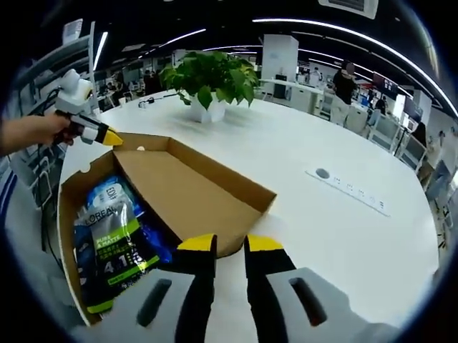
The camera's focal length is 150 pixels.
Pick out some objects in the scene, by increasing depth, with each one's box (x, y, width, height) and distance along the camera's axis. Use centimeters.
1. brown cardboard box: [59, 134, 217, 190], 22.6 cm
2. green potted plant: [160, 51, 99, 71], 42.5 cm
3. gray office chair: [319, 89, 16, 32], 210.4 cm

